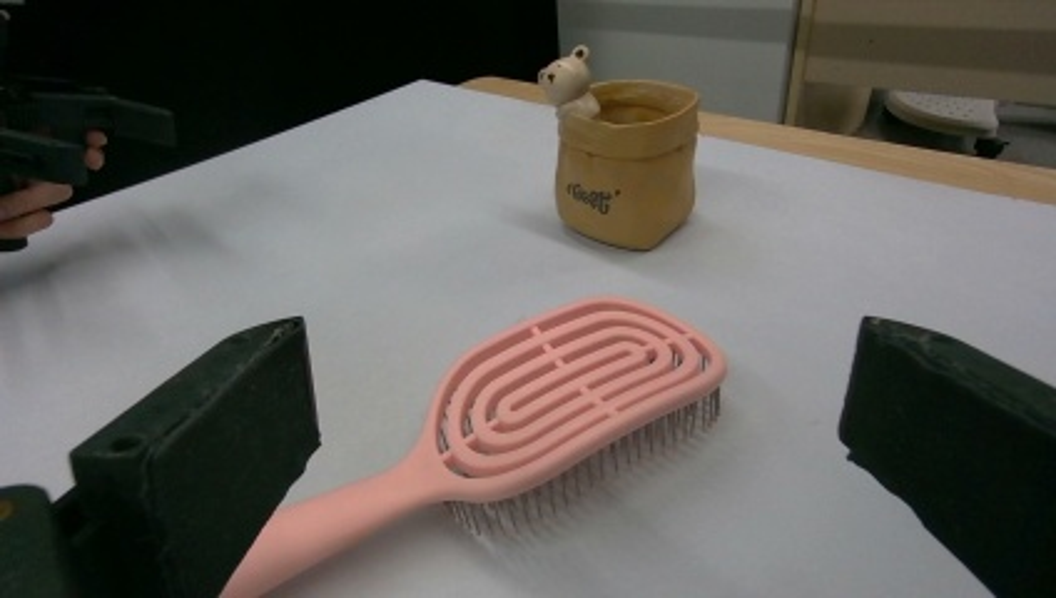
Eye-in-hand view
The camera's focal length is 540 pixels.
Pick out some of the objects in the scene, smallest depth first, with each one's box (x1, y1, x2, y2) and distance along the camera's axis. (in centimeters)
- pink hair brush: [222, 297, 727, 598], 19.1 cm
- brown pot: [555, 80, 700, 249], 28.8 cm

